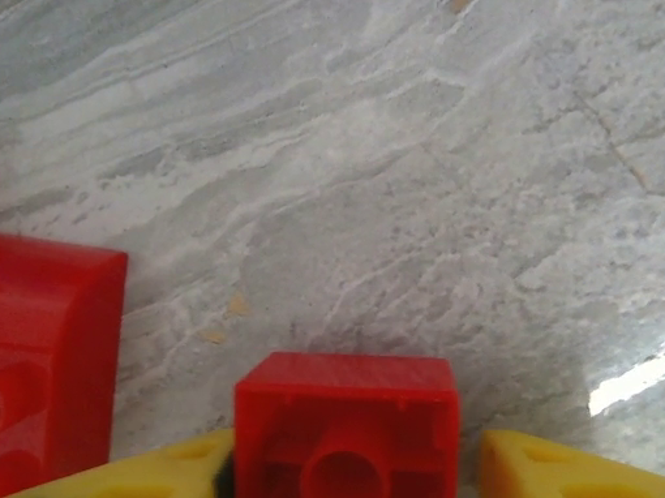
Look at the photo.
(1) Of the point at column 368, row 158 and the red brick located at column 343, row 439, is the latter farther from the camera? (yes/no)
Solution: no
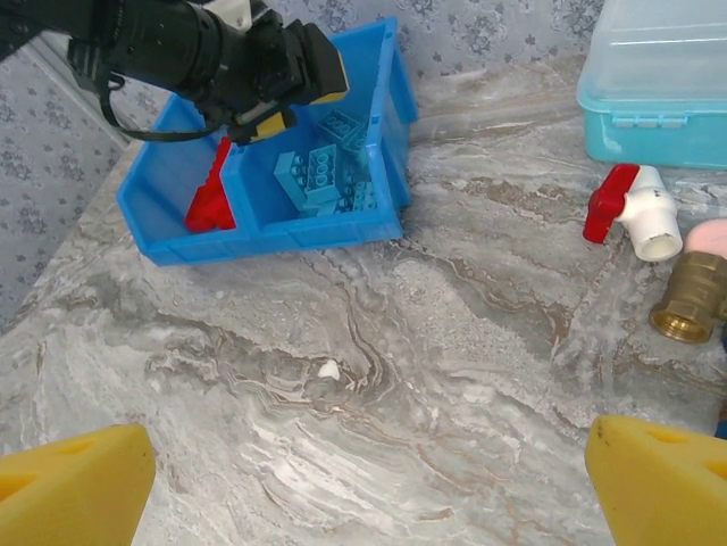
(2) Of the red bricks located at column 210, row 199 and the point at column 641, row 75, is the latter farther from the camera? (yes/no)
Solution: no
